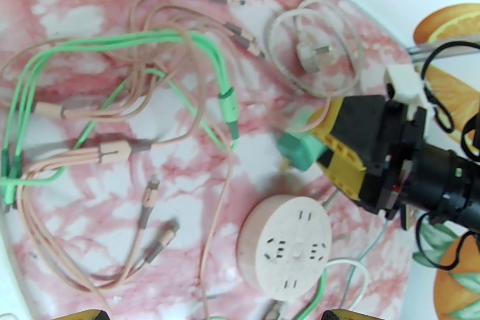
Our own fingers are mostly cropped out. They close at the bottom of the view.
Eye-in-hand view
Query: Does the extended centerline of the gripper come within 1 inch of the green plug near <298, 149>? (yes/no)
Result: no
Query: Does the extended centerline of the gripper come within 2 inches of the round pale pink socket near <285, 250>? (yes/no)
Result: no
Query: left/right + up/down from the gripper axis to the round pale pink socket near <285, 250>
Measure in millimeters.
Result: Move 75 millimeters to the right and 86 millimeters down.
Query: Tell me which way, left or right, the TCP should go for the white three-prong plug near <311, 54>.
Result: Pretty sure it's right.
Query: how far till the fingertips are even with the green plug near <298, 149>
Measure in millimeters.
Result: About 179 millimeters along the axis.
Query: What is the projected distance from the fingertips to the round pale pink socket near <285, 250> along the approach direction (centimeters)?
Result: Looks like 13.3 centimeters.
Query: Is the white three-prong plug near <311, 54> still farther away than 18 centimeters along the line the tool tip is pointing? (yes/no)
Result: yes
